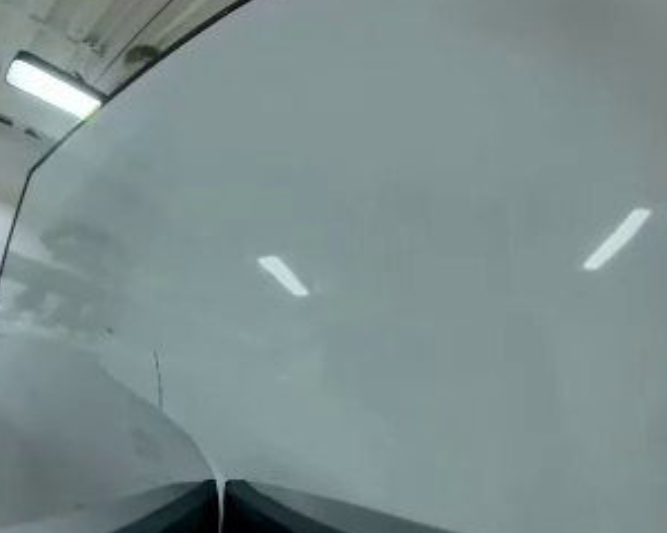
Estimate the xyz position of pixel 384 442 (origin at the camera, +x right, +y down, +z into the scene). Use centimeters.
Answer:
(3.0, 8.7, 16.0)

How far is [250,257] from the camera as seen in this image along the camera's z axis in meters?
0.234

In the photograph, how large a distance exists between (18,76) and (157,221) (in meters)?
1.549

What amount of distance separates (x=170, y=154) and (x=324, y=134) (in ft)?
0.591

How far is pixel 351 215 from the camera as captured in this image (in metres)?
0.216

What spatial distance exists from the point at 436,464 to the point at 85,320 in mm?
351

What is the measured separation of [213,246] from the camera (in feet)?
0.828

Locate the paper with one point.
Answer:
[63,422]

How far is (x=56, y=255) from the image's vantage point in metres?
0.378

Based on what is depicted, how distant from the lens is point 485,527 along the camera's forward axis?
13.0 cm

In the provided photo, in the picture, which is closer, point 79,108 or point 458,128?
point 458,128

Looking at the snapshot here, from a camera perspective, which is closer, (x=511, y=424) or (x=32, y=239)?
(x=511, y=424)

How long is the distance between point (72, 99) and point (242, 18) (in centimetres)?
141.4

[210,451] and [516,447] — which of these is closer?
[516,447]

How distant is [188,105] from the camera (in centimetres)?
34.6

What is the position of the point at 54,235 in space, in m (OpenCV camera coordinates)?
(-0.421, -0.065, 0.405)

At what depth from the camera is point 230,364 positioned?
20.9cm

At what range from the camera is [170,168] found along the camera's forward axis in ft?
1.036
